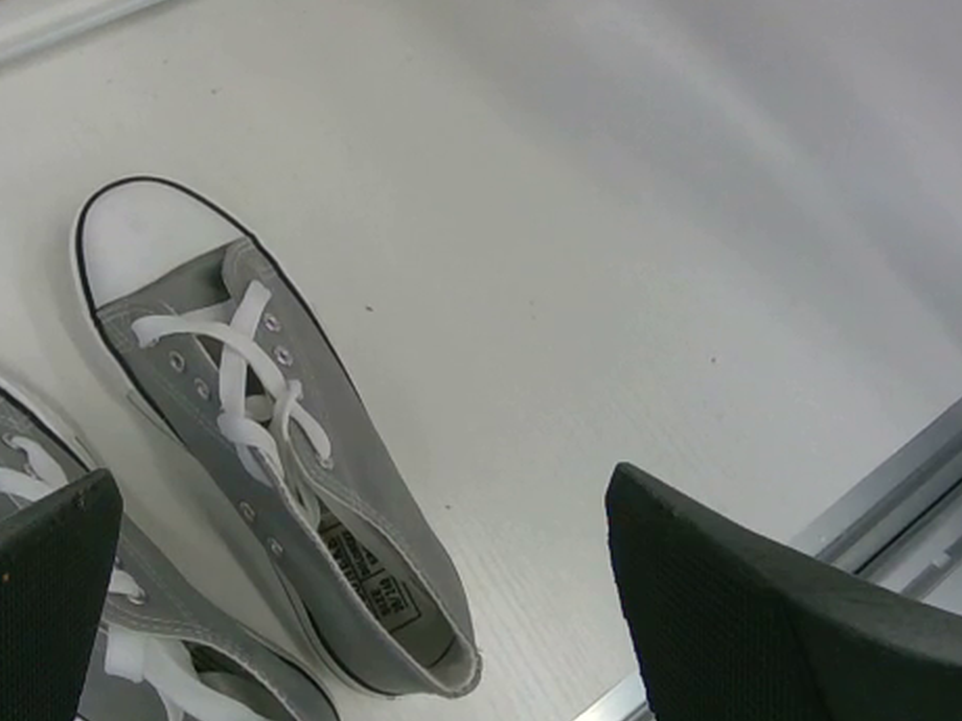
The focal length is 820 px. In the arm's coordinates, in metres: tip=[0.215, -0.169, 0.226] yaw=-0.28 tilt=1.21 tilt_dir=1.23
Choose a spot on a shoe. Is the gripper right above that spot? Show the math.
Shoe: at (216, 341)
Going straight down, the gripper lands at: (292, 570)
Gap right in the image ≈ -0.032 m
Gap up in the image ≈ 0.082 m
Image right, in the arm's axes = (cos(yaw), sin(yaw)) = (cos(-0.28), sin(-0.28)) = (0.961, -0.276)
Image up, in the arm's axes = (-sin(yaw), cos(yaw)) = (0.276, 0.961)
Move = gap right · image right + gap up · image up = -0.032 · (0.961, -0.276) + 0.082 · (0.276, 0.961) = (-0.008, 0.088) m
New position = tip + move = (0.215, -0.169) + (-0.008, 0.088) = (0.207, -0.081) m
Length of the move = √((-0.008)² + 0.088²) = 0.088 m
Lined up (within 0.02 m)? 0.088 ≥ 0.02, so no
